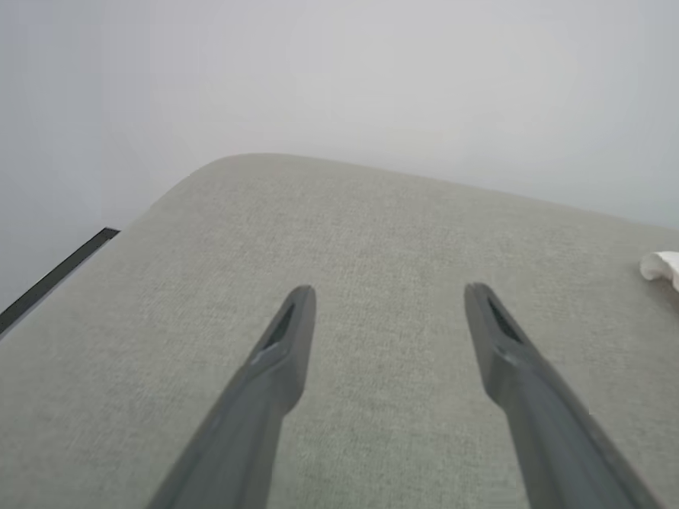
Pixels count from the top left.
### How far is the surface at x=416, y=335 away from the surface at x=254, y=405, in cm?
Just about 17.8 centimetres.

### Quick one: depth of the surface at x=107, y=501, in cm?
It's roughly 18.3 centimetres from the lens.

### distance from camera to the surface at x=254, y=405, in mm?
Somewhere near 76 millimetres.

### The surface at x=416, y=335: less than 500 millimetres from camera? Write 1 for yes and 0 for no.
1

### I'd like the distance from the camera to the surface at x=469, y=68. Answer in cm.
Its depth is about 45.6 centimetres.

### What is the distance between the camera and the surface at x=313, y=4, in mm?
Close to 458 millimetres.

